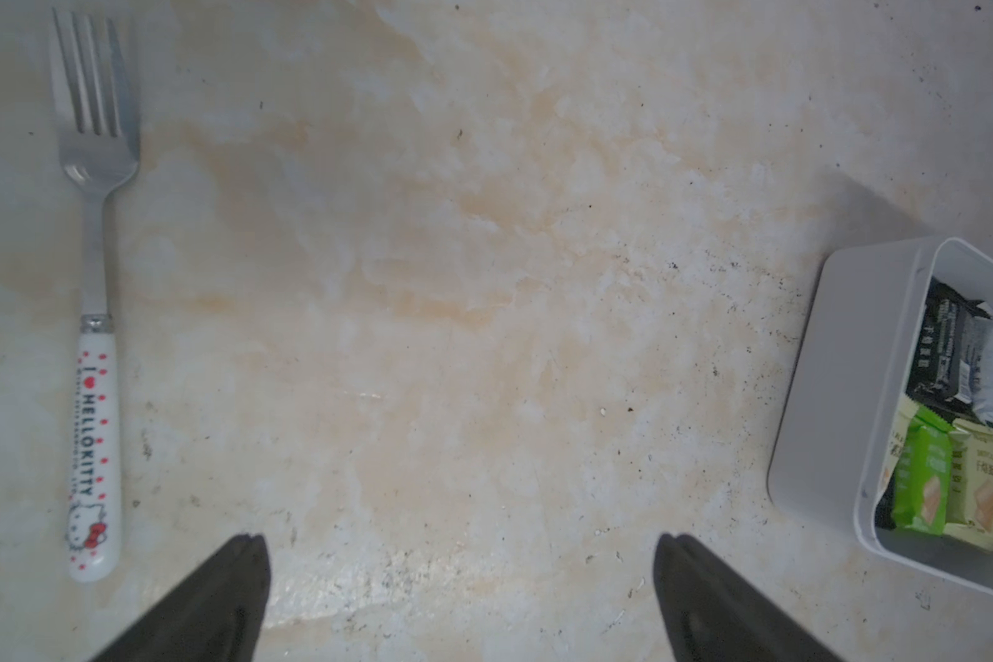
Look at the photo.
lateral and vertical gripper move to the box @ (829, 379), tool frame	right by 25.6 cm and down by 8.2 cm
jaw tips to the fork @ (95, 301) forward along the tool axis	7.2 cm
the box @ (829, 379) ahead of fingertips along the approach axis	16.1 cm
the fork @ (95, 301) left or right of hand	left
